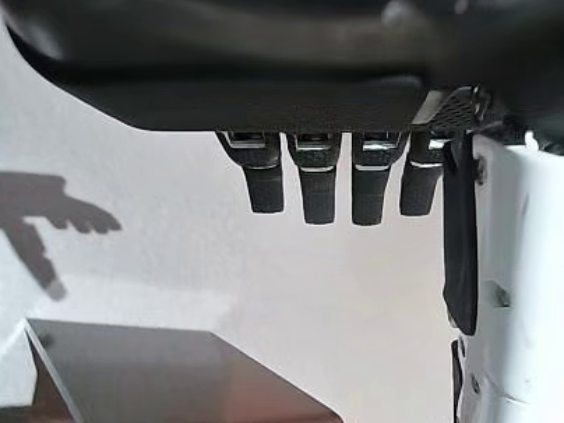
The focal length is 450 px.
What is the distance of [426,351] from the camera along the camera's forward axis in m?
1.136

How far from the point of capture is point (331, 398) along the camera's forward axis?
93.8 cm

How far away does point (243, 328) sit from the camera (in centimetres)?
83.4

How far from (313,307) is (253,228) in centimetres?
21.8

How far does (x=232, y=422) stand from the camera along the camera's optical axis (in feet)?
1.378

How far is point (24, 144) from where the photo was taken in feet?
2.186

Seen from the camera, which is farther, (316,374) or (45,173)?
(316,374)

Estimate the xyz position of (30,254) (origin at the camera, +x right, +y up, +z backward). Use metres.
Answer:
(-0.334, -0.061, -0.655)

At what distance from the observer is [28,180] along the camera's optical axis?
0.664 m

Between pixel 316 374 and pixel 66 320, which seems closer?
pixel 66 320

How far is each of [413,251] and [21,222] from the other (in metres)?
0.837

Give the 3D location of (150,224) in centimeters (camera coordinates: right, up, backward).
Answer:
(-20.7, -2.3, -75.4)

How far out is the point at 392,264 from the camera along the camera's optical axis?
1.081m

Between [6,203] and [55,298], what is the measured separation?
139 mm

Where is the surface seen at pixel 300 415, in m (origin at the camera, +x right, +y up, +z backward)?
(0.020, -0.221, -0.469)

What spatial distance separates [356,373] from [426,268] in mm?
354

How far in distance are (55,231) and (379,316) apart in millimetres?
689

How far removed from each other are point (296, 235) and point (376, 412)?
47.8 centimetres

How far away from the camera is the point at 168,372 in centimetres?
53.5

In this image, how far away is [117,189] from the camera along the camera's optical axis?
0.730 m
